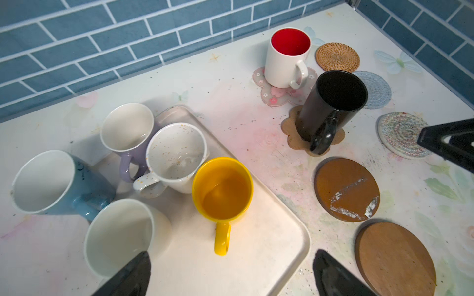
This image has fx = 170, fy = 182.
How far should the hand move laterally to line up with the lavender mug near (126, 127)? No need to be exact. Reply in plain English. -> Compared with the fingertips, the lavender mug near (126, 127) sits off to the side by 20 cm left.
If I'm looking through this camera, how far away is the lavender mug near (126, 127)? No need to be exact. Reply in plain English. -> From the lens, the lavender mug near (126, 127) is about 32 cm away.
